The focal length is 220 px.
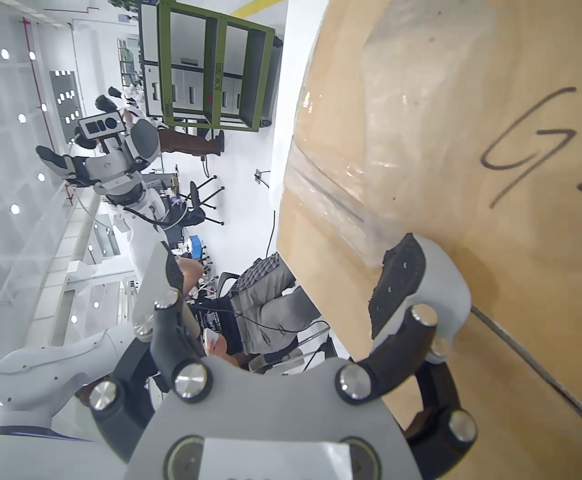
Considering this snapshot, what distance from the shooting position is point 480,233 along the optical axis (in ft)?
0.28

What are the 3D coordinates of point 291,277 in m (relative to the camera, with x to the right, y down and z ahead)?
(0.035, 0.200, 0.947)

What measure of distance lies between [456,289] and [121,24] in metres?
6.70

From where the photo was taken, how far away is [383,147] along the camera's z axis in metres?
0.12

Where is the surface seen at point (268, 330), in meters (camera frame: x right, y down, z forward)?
(-0.059, 0.420, 0.922)

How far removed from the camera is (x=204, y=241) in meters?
4.32

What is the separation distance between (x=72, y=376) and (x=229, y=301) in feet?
2.24

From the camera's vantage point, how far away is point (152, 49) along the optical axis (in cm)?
130.0

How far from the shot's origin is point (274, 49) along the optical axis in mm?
1364

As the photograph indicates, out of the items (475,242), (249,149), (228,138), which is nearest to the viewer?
(475,242)

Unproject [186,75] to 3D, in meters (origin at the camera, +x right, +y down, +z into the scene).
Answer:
(-0.666, -1.085, 1.452)

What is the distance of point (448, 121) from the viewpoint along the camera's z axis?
8.7 cm

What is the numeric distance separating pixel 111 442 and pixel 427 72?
173 millimetres

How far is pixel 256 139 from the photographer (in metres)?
1.98

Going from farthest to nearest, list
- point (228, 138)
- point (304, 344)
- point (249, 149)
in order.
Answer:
point (228, 138) → point (249, 149) → point (304, 344)

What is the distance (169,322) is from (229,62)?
1.90 meters

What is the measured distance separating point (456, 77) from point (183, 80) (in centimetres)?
186.8

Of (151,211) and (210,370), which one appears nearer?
(210,370)

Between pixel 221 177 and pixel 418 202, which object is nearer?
pixel 418 202

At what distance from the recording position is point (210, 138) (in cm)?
283.8

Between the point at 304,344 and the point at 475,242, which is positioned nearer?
the point at 475,242

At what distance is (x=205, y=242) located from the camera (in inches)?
168.61

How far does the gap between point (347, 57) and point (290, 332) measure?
2.974ft
